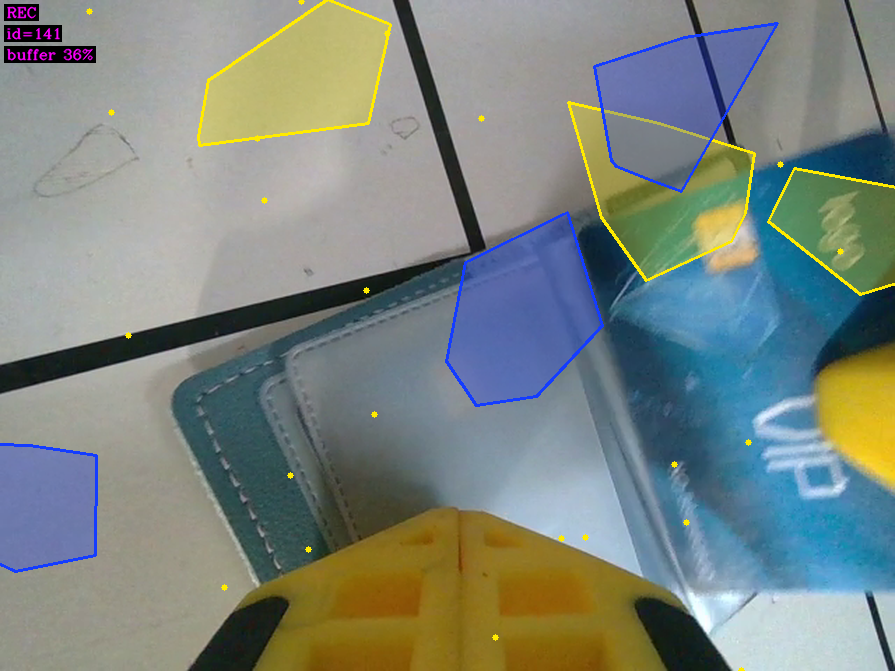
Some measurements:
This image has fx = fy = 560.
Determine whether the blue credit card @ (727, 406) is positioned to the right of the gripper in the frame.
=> yes
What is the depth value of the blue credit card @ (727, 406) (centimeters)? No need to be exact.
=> 11 cm
